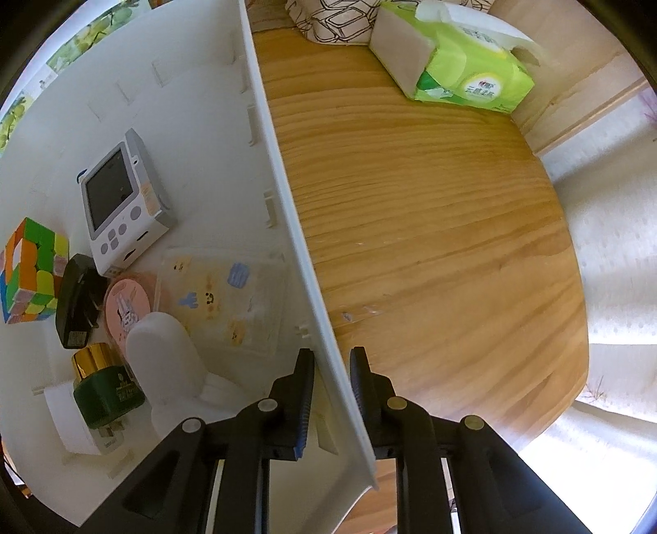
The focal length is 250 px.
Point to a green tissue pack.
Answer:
[464,70]

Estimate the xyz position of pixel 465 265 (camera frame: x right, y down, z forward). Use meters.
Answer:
(0.103, -0.017, 0.177)

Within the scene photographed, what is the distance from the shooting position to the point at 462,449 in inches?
2.13

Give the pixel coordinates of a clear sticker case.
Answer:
(222, 296)

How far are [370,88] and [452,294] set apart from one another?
7.94 inches

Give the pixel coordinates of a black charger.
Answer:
[76, 304]

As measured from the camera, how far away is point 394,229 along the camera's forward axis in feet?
0.56

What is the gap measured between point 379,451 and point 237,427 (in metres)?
0.04

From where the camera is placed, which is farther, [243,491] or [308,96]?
[308,96]

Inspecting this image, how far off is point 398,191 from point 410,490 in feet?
0.59

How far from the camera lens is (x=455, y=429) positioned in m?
0.06

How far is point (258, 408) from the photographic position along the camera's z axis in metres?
0.07

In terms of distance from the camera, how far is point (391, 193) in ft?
0.57

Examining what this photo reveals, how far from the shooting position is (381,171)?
6.89 inches

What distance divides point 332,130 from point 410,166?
6.8cm

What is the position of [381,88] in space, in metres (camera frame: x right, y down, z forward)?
(0.048, -0.193, 0.186)

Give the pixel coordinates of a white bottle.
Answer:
(164, 362)

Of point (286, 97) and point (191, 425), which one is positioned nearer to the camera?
point (191, 425)

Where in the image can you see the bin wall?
(288, 206)

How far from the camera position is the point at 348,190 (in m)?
0.17

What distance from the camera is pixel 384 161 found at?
0.578ft

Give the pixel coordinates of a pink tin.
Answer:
[127, 304]

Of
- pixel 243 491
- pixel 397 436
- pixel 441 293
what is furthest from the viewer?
pixel 441 293
